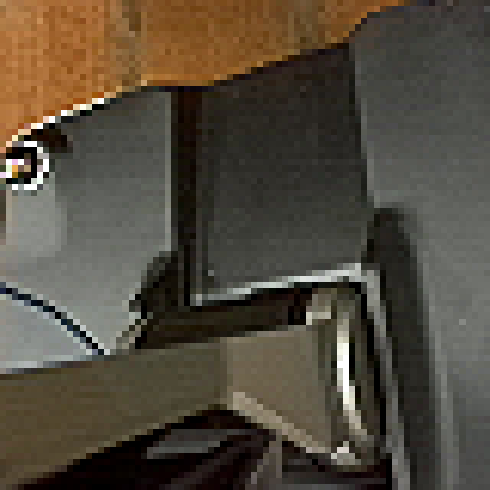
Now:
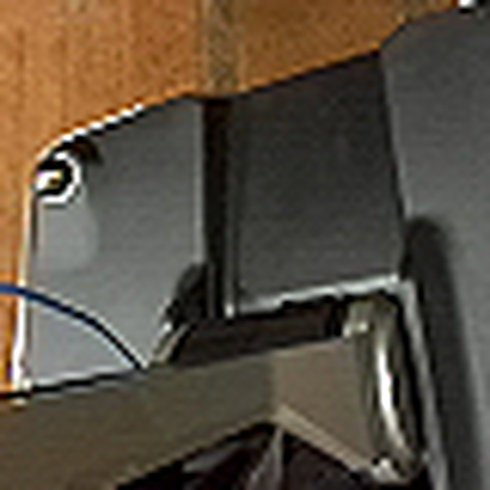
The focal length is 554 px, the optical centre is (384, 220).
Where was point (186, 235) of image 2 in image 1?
[156, 224]
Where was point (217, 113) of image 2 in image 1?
[187, 102]
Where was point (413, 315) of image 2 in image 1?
[376, 303]
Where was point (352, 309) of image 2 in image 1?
[315, 297]
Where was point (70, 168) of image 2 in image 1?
[39, 156]
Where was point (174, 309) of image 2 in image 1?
[143, 297]
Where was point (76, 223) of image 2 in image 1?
[44, 211]
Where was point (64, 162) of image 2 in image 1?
[33, 150]
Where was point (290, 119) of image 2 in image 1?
[261, 108]
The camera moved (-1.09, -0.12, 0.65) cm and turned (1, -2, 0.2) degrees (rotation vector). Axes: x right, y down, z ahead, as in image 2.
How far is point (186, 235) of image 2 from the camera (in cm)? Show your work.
In image 1: (156, 224)
Lens distortion: small
With the camera's turn undone = (156, 224) rotated by (-1, 2, -0.2) degrees = (178, 234)
Shift in x = 178 - 186 = -8 px, too small to triangulate
Estimated depth: about 50.5 cm
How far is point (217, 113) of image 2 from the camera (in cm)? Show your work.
In image 1: (187, 102)
Lens distortion: small
With the camera's turn undone = (187, 102) rotated by (-1, 2, -0.2) degrees = (209, 114)
Shift in x = 209 - 217 = -8 px, too small to triangulate
Estimated depth: about 55.5 cm
